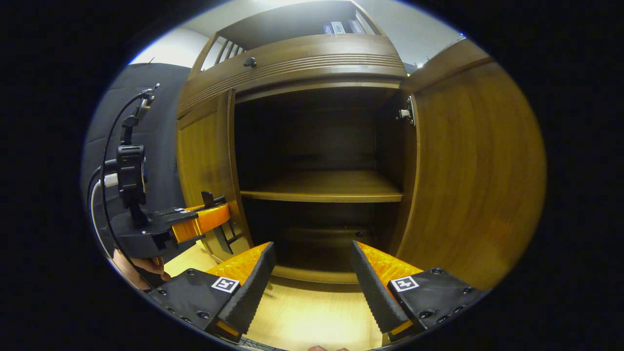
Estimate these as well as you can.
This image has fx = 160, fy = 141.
Measured from the camera, the spot at pixel column 375, row 261 is 99 millimetres away.
Looking at the spot at pixel column 344, row 68 and the spot at pixel column 303, row 161, the camera sits closer to the spot at pixel column 344, row 68.
Straight-line distance, the spot at pixel column 387, row 185 to the spot at pixel column 375, row 261: 236 millimetres.
